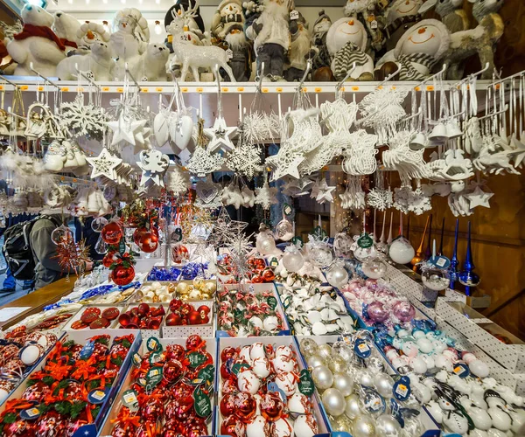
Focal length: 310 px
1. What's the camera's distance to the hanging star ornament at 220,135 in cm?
94.5
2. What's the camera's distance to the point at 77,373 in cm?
97.3
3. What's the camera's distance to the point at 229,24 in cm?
135.5
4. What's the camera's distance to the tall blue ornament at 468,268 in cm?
134.0
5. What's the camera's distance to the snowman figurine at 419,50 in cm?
117.8
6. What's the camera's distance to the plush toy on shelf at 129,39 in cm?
119.2
